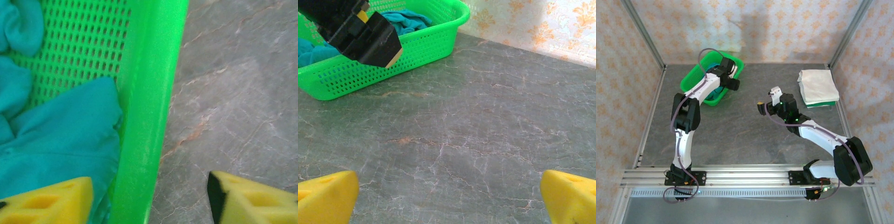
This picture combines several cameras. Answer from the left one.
How far would I have to move to get from the surface at (85, 212) to the surface at (195, 135) in a straight line? I need it in metres. Number only. 0.120
At what distance from the camera does the surface at (195, 135) appear? I need it in metres. Number only. 0.175
Identify whichever of the surface at (85, 212) and the surface at (203, 157) lies farther from the camera. surface at (203, 157)
